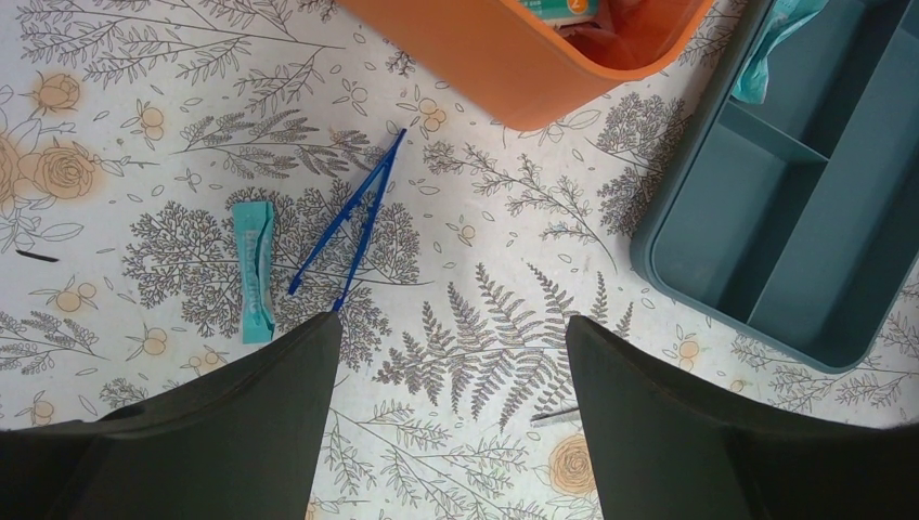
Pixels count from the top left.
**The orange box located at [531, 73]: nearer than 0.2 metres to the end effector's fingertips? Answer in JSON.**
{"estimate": true}

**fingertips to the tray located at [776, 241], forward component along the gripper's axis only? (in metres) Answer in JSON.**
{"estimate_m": 0.104}

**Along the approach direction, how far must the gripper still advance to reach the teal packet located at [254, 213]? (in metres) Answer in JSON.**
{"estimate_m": 0.097}

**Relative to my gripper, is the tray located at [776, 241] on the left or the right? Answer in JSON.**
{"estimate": "right"}

